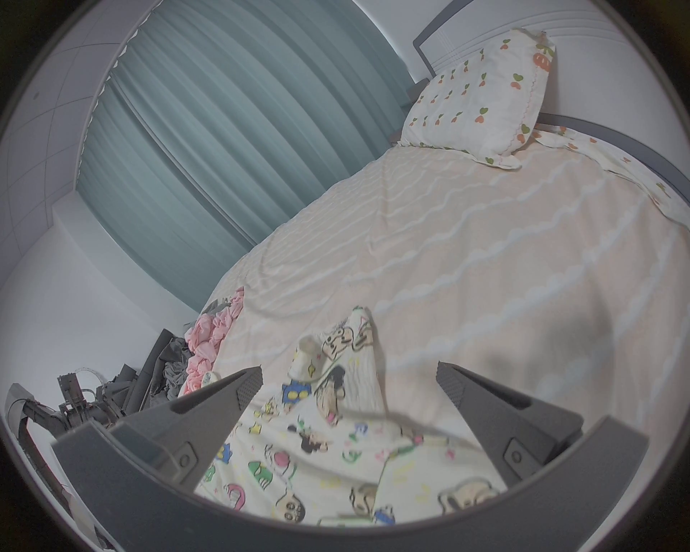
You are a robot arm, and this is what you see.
[request] camera to pixel <253, 296> distance pls
[reply] 56.9 cm
[request] Need depth of pixel <500, 192> from the camera.
[reply] 23.4 cm
[request] Pixel <366, 406> further away than pixel <270, 308>? (Y/N)
[reply] N
[request] Would you say pixel <218, 202> is behind pixel <207, 335>, depth-wise, from the camera's view? (Y/N)
[reply] Y
[request] Need depth of pixel <394, 437> from the camera.
[reply] 10.8 cm
